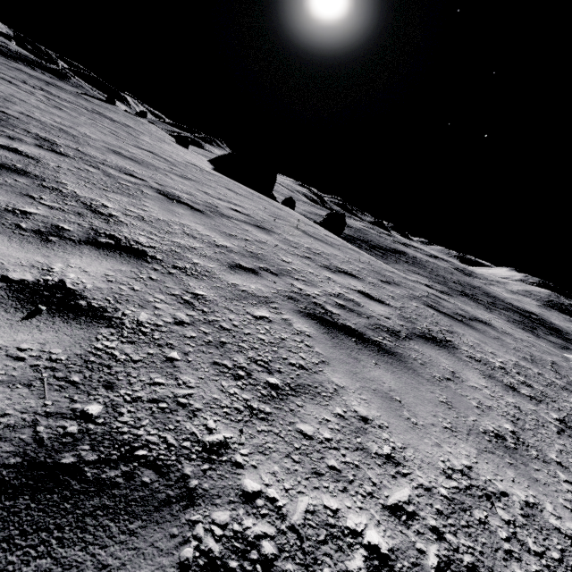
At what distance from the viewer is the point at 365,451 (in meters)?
1.59

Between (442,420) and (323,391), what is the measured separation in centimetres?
104

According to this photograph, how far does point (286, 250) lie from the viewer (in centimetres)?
532

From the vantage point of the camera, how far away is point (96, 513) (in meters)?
0.90

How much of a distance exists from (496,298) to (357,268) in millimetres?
65573

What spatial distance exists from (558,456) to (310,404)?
2336mm

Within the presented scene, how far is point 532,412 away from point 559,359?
5554 mm

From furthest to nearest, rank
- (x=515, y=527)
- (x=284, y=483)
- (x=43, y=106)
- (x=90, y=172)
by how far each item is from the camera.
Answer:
(x=43, y=106), (x=90, y=172), (x=515, y=527), (x=284, y=483)

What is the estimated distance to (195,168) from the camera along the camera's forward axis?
1306cm

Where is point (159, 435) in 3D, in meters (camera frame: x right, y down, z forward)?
(-0.54, 0.63, 1.21)

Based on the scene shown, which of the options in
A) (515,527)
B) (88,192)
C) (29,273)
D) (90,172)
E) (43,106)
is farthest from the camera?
(43,106)

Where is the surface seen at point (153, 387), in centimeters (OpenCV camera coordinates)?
(-66, 50, 142)

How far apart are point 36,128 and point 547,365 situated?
471 inches

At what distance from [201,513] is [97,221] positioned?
3.02m

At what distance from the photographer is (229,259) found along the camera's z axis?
3.58 meters

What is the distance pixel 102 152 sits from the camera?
278 inches

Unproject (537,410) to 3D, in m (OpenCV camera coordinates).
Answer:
(2.78, 1.38, 3.16)

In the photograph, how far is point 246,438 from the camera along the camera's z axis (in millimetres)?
1364

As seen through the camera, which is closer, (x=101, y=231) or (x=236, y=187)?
(x=101, y=231)

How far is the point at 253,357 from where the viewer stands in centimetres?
196

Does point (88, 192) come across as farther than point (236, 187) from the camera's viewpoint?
No

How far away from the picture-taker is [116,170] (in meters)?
5.79
